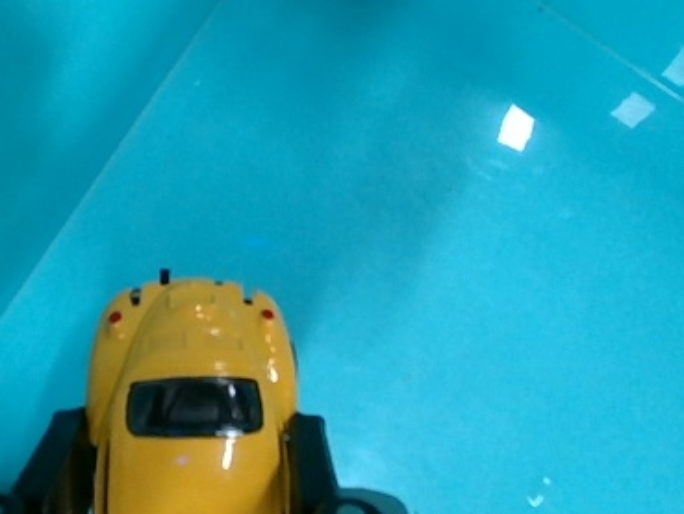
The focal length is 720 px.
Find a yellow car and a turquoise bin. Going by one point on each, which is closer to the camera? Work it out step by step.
Yellow car: at (191, 385), depth: about 14.4 cm
Turquoise bin: at (430, 43), depth: about 19.8 cm
Depths: 14.4 < 19.8
Closer: yellow car
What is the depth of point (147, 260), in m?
0.201
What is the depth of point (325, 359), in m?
0.198
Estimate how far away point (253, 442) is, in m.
0.142
